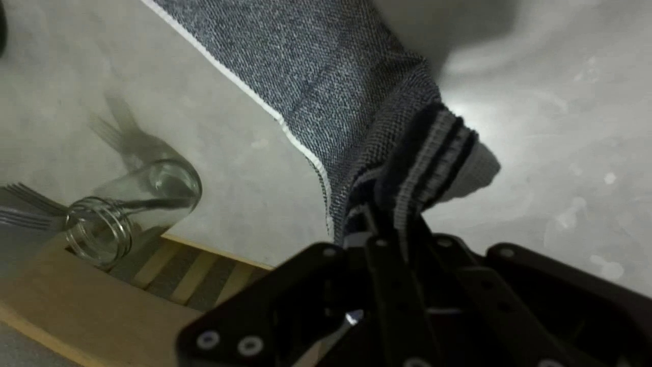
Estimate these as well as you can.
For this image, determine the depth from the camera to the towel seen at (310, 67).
0.366 m
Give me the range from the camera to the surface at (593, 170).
0.339 m
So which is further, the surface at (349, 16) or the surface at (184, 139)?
the surface at (184, 139)
